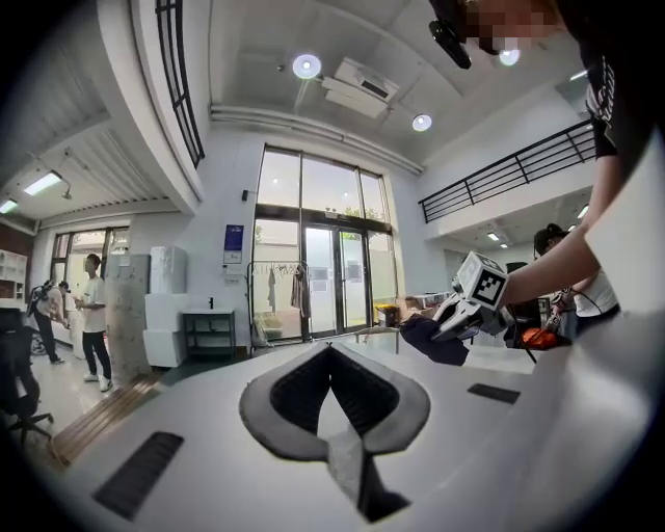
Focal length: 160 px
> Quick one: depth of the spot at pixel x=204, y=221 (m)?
Roughly 2.11 m
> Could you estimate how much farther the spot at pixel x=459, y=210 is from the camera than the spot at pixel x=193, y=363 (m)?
Roughly 1.57 m
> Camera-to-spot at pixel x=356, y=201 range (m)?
Roughly 3.69 m
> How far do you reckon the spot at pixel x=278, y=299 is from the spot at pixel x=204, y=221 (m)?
Roughly 1.82 m
